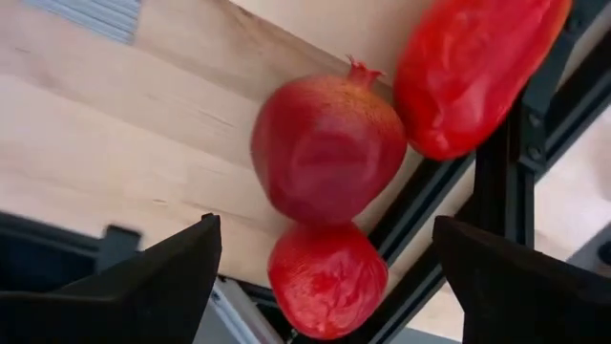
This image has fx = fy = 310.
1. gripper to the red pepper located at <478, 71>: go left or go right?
right
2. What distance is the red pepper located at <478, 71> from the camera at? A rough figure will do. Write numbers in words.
six inches
